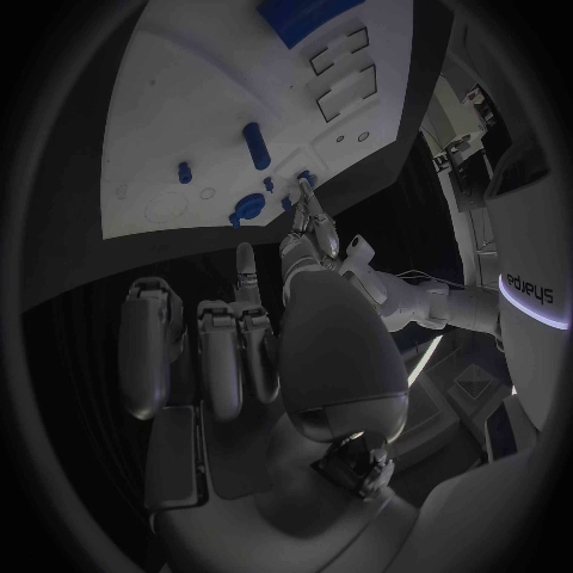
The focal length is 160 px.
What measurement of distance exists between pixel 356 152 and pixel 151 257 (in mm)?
457

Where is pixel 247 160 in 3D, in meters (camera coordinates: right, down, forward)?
(-0.043, -0.121, 0.169)

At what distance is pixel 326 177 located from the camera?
32.4cm

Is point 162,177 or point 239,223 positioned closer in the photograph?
point 162,177

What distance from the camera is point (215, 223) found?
11.99 inches

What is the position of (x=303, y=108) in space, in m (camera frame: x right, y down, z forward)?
(0.023, -0.159, 0.136)

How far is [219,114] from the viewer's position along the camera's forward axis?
0.097 metres

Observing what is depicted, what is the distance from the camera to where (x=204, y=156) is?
0.432 ft

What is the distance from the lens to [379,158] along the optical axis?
0.308m

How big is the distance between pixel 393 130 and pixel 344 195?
29.5 centimetres

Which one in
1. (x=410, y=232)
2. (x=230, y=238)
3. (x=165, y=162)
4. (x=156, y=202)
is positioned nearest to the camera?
(x=165, y=162)

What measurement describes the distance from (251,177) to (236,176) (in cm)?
4.3

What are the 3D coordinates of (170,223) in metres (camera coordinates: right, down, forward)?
(-0.185, -0.082, 0.217)

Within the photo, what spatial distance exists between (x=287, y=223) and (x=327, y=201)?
0.156 metres

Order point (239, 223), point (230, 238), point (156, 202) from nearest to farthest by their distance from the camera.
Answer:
1. point (156, 202)
2. point (239, 223)
3. point (230, 238)

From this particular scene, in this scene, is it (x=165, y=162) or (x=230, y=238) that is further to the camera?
(x=230, y=238)

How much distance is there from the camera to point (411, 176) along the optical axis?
980 millimetres

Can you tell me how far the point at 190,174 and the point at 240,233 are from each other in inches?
12.22

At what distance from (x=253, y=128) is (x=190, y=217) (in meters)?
0.176

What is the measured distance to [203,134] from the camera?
4.23 inches

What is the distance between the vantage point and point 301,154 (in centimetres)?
21.3

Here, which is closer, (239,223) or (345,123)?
(345,123)

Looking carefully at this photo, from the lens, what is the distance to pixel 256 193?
27.6 centimetres
